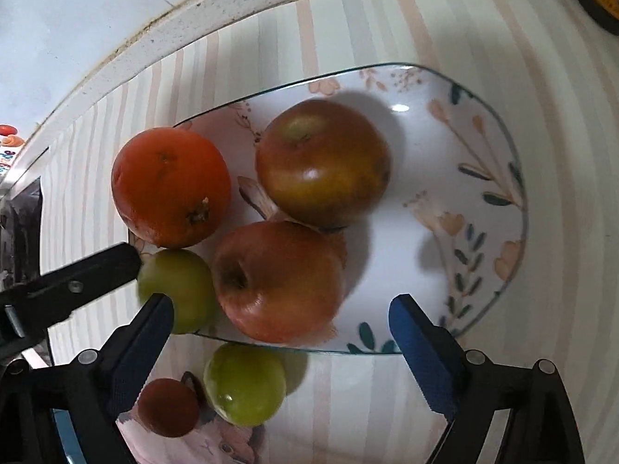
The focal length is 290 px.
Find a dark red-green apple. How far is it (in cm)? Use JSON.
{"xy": [322, 161], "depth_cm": 11.7}
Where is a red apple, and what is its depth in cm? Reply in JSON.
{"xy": [277, 281], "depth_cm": 11.7}
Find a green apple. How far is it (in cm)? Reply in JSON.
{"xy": [177, 290], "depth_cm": 15.1}
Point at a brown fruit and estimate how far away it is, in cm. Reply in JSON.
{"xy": [168, 405], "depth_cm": 18.0}
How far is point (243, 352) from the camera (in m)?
0.161
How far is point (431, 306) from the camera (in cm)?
13.4
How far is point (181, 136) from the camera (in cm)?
15.3
